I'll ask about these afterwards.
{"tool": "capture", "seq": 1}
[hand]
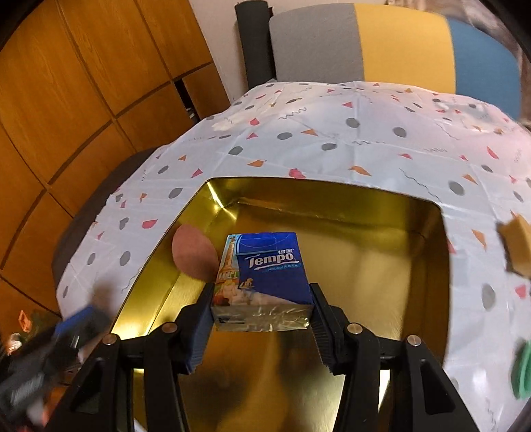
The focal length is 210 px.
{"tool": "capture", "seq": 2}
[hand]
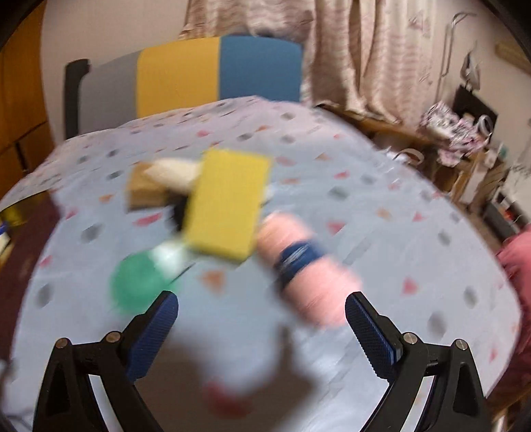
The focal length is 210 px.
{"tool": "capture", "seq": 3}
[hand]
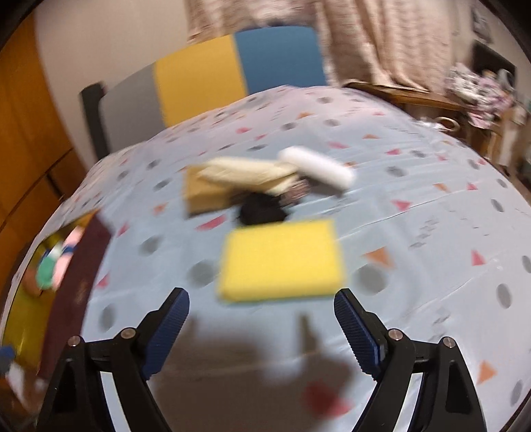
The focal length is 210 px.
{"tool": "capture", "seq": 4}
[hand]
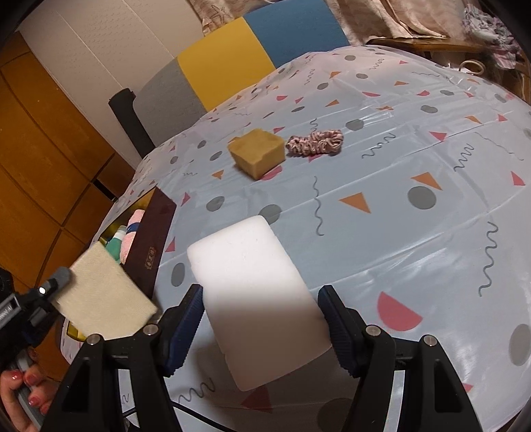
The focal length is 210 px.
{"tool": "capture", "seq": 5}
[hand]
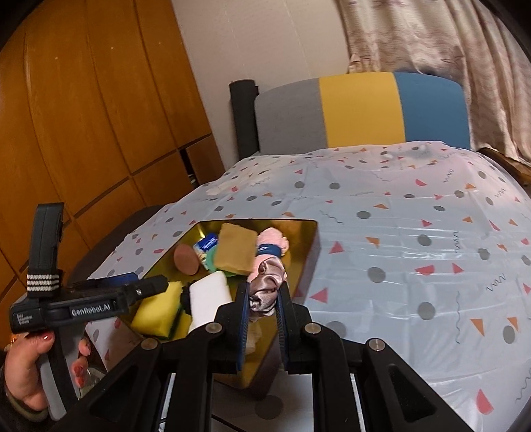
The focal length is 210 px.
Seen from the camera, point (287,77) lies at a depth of 109.2 centimeters.
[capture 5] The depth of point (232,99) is 118.6 centimeters.
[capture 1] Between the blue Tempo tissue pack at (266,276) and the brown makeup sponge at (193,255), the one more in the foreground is the blue Tempo tissue pack.
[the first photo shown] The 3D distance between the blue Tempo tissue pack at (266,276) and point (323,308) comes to 3.5 centimeters.
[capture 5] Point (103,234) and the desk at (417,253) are 114.7 centimeters apart.
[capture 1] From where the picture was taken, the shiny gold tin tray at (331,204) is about 22.2 centimeters away.
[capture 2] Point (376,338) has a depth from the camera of 6.8 centimeters.
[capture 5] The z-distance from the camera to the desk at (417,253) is 28.7 centimeters.
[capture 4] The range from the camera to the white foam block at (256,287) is 10.8 centimeters.
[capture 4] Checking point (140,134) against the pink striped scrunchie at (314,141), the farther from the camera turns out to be point (140,134).
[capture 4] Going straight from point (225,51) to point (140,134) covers 70.9 centimeters.
